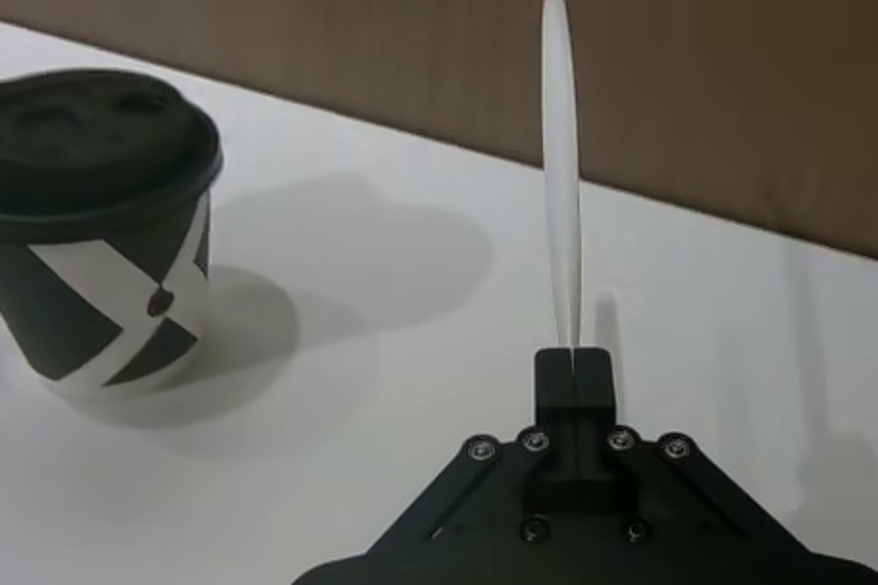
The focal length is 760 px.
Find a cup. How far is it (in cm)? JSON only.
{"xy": [72, 178], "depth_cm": 21.3}
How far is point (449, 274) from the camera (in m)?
0.323
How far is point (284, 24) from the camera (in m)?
0.461
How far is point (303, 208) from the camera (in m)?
0.347
